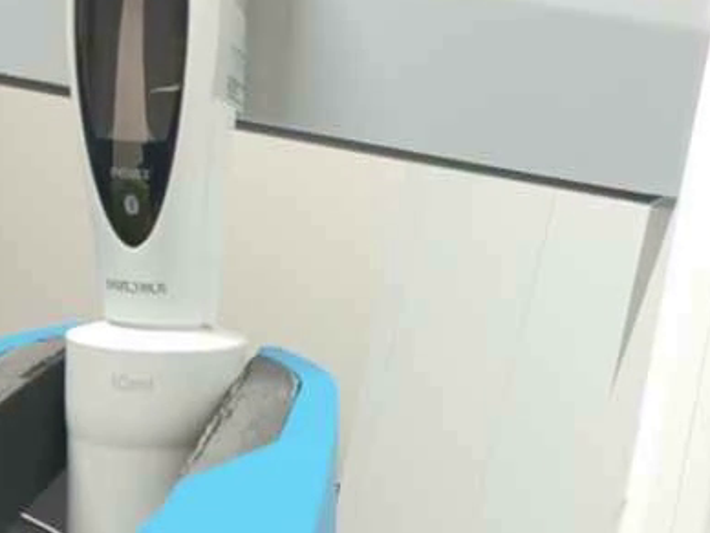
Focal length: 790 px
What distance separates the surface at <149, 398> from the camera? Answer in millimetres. 114mm
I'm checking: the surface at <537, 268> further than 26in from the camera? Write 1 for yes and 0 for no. 0
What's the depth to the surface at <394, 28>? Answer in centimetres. 18.8cm
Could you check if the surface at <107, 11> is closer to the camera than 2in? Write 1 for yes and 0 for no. 0
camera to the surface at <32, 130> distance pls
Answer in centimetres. 105.9cm
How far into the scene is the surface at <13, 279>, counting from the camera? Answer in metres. 1.097m
